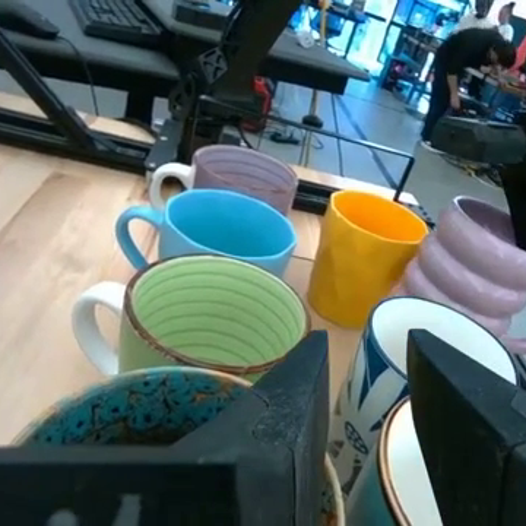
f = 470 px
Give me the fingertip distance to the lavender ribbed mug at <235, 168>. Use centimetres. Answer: Estimated at 32.6 centimetres.
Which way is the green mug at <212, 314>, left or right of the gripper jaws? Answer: Pretty sure it's left.
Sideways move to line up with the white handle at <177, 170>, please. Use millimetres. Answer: Best guess: 134 millimetres to the left.
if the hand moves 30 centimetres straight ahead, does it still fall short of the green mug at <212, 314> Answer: Nope.
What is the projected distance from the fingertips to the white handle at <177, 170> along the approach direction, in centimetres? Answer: Estimated 28.9 centimetres.
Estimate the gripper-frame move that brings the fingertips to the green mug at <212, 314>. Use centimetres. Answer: It's 7.6 centimetres to the left, 6.3 centimetres down and 14.3 centimetres forward in the gripper's frame.
